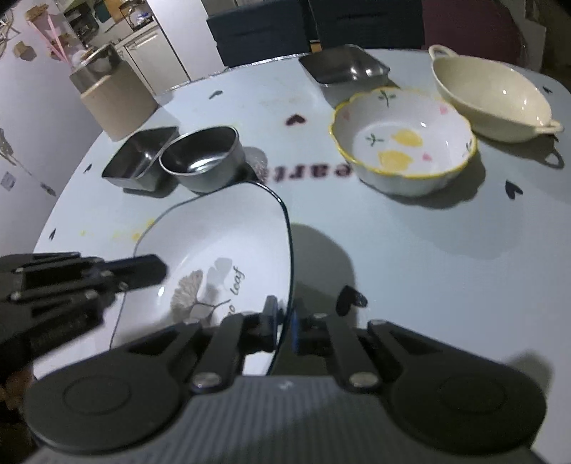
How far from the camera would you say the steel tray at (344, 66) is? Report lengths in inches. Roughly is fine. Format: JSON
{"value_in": 14}

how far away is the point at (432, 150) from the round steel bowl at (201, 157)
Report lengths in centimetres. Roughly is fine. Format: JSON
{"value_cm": 27}

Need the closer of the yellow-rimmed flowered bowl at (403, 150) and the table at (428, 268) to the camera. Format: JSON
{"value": "table"}

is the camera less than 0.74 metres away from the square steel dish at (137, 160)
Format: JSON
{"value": true}

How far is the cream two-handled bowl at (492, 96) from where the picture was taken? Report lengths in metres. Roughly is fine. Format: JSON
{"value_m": 0.25}

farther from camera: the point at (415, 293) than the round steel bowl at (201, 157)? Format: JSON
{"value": false}

